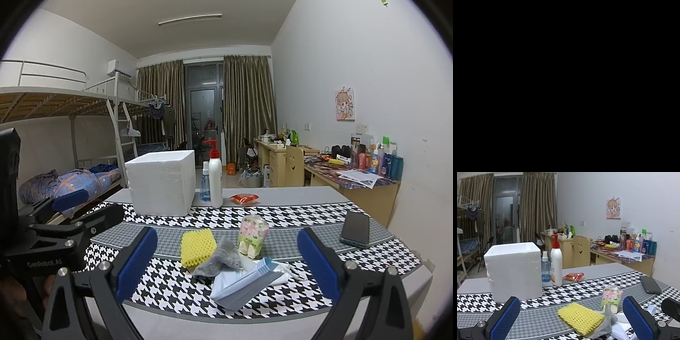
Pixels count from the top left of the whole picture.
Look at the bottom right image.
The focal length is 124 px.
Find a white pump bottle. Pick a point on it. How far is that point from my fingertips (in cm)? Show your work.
Where the fingertips would meet: pixel (571, 293), depth: about 13.1 cm
White pump bottle: pixel (556, 261), depth: about 44.8 cm
Ahead = object depth - fingertip depth = 44.8 - 13.1 = 31.7 cm
Right of the fingertips: about -5.3 cm
Down from the fingertips: about -3.1 cm
Distance = sqrt(ahead^2 + right^2 + down^2) = sqrt(31.7^2 + (-5.3)^2 + (-3.1)^2) = 32.3 cm
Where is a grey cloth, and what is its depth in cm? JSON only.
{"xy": [604, 326], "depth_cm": 22.7}
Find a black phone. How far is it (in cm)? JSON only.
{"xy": [650, 284], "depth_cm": 45.0}
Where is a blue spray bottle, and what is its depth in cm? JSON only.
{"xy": [545, 270], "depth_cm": 50.0}
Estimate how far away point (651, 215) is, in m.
1.07
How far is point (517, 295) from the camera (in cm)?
35.6
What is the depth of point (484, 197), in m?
2.67
